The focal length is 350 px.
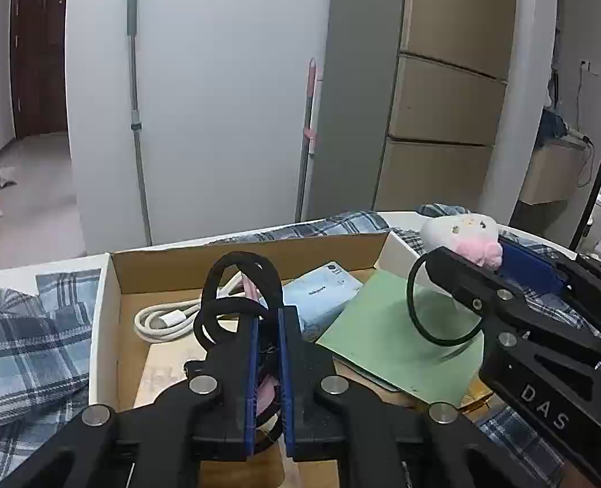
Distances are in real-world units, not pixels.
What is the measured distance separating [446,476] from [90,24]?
1283mm

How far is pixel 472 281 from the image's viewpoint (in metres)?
0.14

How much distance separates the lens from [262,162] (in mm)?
1348

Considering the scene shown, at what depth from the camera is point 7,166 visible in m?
2.20

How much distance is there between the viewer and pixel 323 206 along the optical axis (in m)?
1.42

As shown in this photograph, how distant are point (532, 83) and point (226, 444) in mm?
1701

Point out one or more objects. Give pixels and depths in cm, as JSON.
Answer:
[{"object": "open cardboard box", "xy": [177, 254], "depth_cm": 24.3}]

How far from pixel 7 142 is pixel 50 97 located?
2.165 ft

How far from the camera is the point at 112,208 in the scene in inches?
46.65

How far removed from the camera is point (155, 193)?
4.012 feet

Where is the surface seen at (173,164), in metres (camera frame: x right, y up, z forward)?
(-0.461, 0.289, 1.198)

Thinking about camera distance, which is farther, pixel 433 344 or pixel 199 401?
pixel 433 344

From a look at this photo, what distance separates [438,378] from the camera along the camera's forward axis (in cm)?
17.2

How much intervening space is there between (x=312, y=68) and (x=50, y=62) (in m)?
3.29

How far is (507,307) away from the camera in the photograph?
11.5 cm

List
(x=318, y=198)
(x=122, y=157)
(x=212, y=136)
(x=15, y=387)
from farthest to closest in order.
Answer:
1. (x=318, y=198)
2. (x=212, y=136)
3. (x=122, y=157)
4. (x=15, y=387)

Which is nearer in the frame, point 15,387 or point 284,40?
point 15,387

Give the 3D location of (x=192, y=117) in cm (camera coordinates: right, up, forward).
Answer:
(-37.9, 44.8, 114.4)
